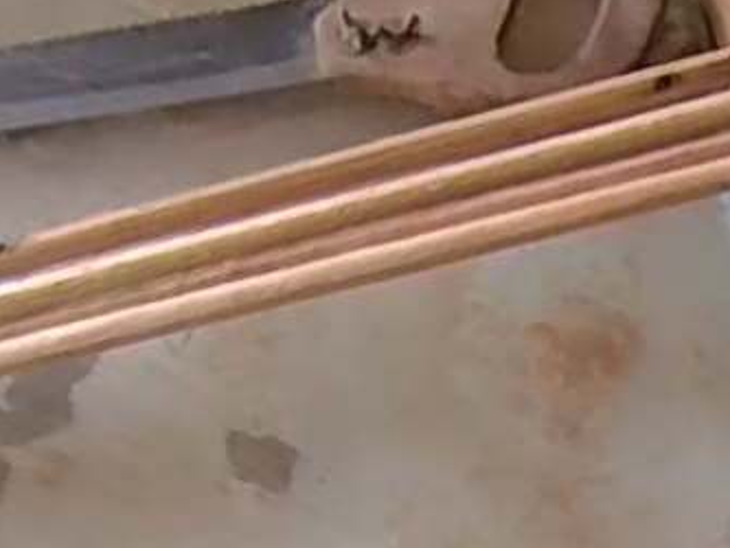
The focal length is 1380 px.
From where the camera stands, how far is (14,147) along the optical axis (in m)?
0.624

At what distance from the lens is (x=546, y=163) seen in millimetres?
533

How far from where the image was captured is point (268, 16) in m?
0.629

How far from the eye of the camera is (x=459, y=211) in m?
0.533

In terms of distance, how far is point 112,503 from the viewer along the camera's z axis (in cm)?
56.5

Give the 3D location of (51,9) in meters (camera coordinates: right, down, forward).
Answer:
(-0.141, -0.119, 0.629)

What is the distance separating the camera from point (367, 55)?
0.597 meters

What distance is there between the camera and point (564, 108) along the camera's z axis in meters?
0.540

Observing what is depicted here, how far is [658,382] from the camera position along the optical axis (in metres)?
0.575

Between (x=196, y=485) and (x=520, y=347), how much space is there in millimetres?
148

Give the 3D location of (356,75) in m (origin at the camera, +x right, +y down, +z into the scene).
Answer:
(-0.004, -0.085, 0.599)

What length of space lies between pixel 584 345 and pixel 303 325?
12.0cm

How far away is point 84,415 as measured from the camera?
58.2 cm

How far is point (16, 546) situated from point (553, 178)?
26.3cm

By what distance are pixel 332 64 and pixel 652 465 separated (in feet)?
0.719

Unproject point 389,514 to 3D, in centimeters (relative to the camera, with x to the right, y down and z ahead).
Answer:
(1.0, 9.8, 56.1)

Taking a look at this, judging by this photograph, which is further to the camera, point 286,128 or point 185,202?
point 286,128

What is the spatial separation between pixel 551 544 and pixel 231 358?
0.156 meters
